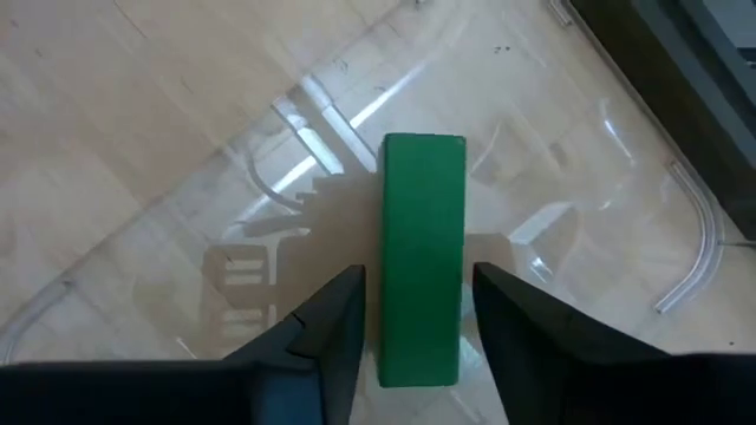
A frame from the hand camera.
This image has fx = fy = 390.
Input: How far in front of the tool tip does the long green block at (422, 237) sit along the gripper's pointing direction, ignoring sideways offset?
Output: roughly 0.006 m
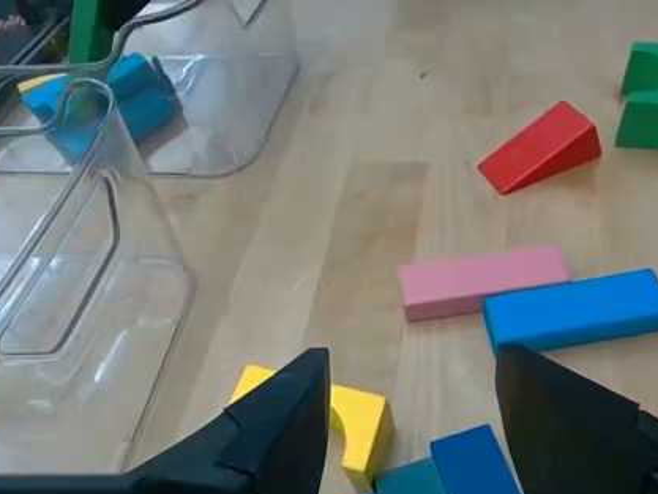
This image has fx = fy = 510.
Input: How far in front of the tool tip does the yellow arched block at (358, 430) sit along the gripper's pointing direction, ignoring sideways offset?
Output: roughly 0.057 m
